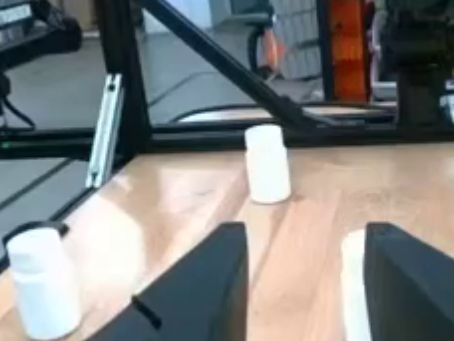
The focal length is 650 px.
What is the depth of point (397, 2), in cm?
54.5
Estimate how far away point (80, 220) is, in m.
0.662
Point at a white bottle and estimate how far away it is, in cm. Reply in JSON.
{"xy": [48, 302], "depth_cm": 44.7}
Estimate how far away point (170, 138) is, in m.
0.840
